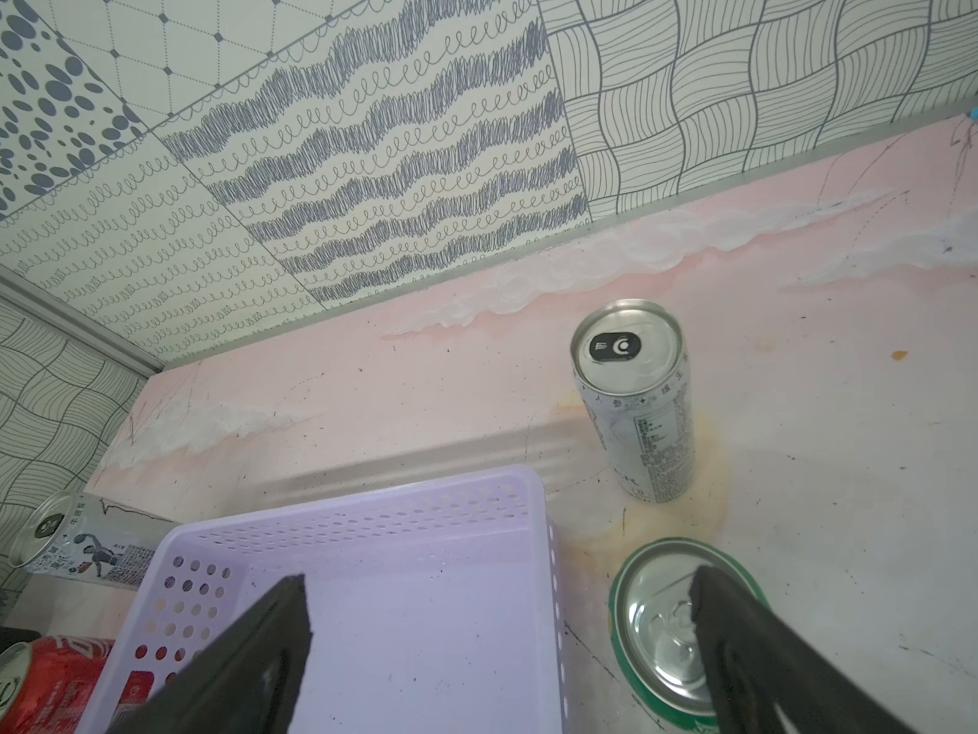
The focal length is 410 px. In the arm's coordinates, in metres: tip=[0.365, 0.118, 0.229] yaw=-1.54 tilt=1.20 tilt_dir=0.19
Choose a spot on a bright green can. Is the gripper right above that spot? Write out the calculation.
Bright green can: pixel (651, 628)
Going straight down, the gripper lands at: (632, 683)
Error right in the picture ≈ 0.024 m
Error up in the picture ≈ 0.008 m
Picture right, in the arm's axes = (cos(yaw), sin(yaw)) = (cos(-1.54), sin(-1.54)) = (0.031, -1.000)
Picture up, in the arm's axes = (-sin(yaw), cos(yaw)) = (1.000, 0.031)
Move = error right × picture right + error up × picture up = 0.024 × (0.031, -1.000) + 0.008 × (1.000, 0.031) = (0.009, -0.024) m
Target = tip + move = (0.365, 0.118) + (0.009, -0.024) = (0.374, 0.094) m
Length of the move = √(0.009² + (-0.024)²) = 0.026 m
Lined up (within 0.02 m)? 0.026 ≥ 0.02, so no
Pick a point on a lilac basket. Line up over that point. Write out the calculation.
Lilac basket: pixel (426, 561)
Going straight down, the gripper lands at: (632, 683)
Error right in the picture ≈ -0.148 m
Error up in the picture ≈ 0.078 m
Picture right, in the arm's axes = (cos(yaw), sin(yaw)) = (cos(-1.54), sin(-1.54)) = (0.031, -1.000)
Picture up, in the arm's axes = (-sin(yaw), cos(yaw)) = (1.000, 0.031)
Move = error right × picture right + error up × picture up = -0.148 × (0.031, -1.000) + 0.078 × (1.000, 0.031) = (0.073, 0.150) m
Target = tip + move = (0.365, 0.118) + (0.073, 0.150) = (0.438, 0.268) m
Length of the move = √(0.073² + 0.150²) = 0.167 m
Already lined up (within 0.02 m)? 0.167 ≥ 0.02, so no
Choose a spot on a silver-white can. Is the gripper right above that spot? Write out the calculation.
Silver-white can: pixel (631, 360)
Going straight down, the gripper lands at: (632, 683)
Error right in the picture ≈ 0.041 m
Error up in the picture ≈ 0.106 m
Picture right, in the arm's axes = (cos(yaw), sin(yaw)) = (cos(-1.54), sin(-1.54)) = (0.031, -1.000)
Picture up, in the arm's axes = (-sin(yaw), cos(yaw)) = (1.000, 0.031)
Move = error right × picture right + error up × picture up = 0.041 × (0.031, -1.000) + 0.106 × (1.000, 0.031) = (0.107, -0.038) m
Target = tip + move = (0.365, 0.118) + (0.107, -0.038) = (0.472, 0.080) m
Length of the move = √(0.107² + (-0.038)²) = 0.114 m
Lined up (within 0.02 m)? 0.114 ≥ 0.02, so no
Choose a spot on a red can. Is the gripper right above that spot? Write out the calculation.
Red can: pixel (35, 686)
Going straight down, the gripper lands at: (632, 683)
Error right in the picture ≈ -0.389 m
Error up in the picture ≈ -0.001 m
Picture right, in the arm's axes = (cos(yaw), sin(yaw)) = (cos(-1.54), sin(-1.54)) = (0.031, -1.000)
Picture up, in the arm's axes = (-sin(yaw), cos(yaw)) = (1.000, 0.031)
Move = error right × picture right + error up × picture up = -0.389 × (0.031, -1.000) + (-0.001) × (1.000, 0.031) = (-0.013, 0.389) m
Target = tip + move = (0.365, 0.118) + (-0.013, 0.389) = (0.352, 0.507) m
Length of the move = √((-0.013)² + 0.389²) = 0.389 m
Lined up (within 0.02 m)? 0.389 ≥ 0.02, so no
